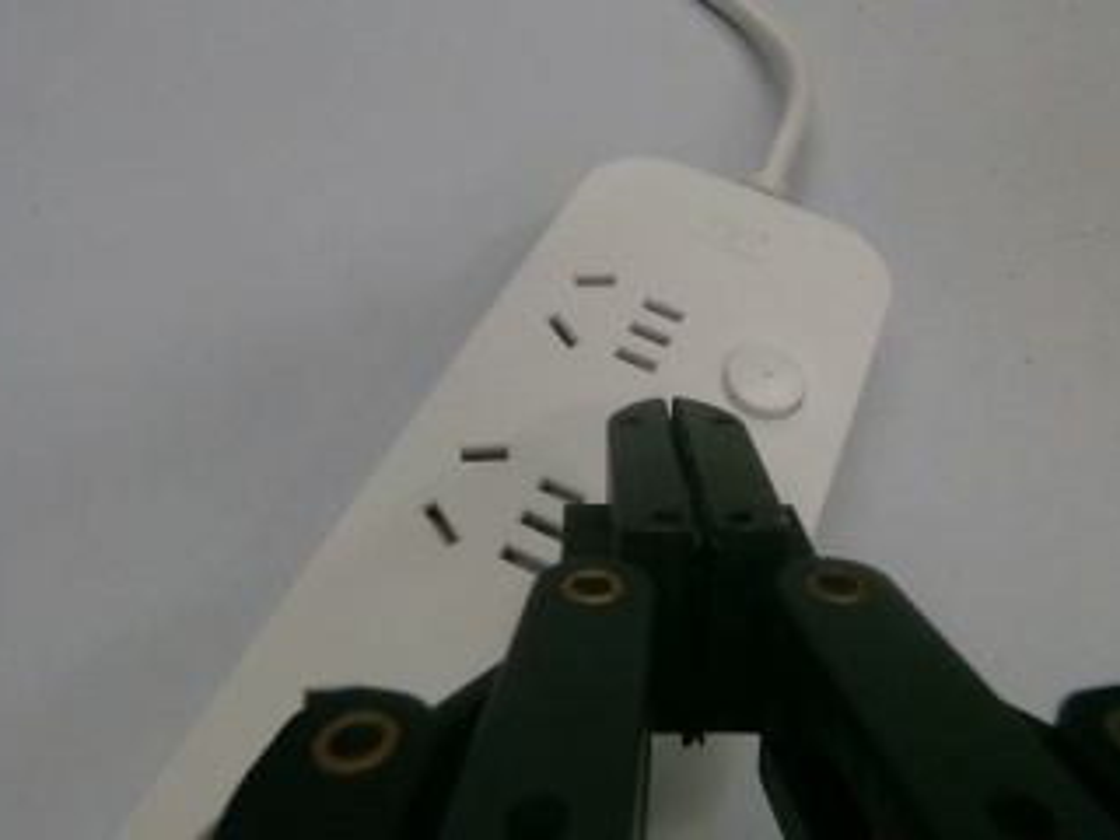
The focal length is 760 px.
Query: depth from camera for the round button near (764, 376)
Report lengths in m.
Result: It's 0.13 meters away.
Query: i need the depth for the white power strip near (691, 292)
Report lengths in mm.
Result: It's 144 millimeters away.
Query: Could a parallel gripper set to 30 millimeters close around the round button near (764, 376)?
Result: Yes
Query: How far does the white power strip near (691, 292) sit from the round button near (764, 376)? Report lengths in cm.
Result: It's about 2 centimeters.
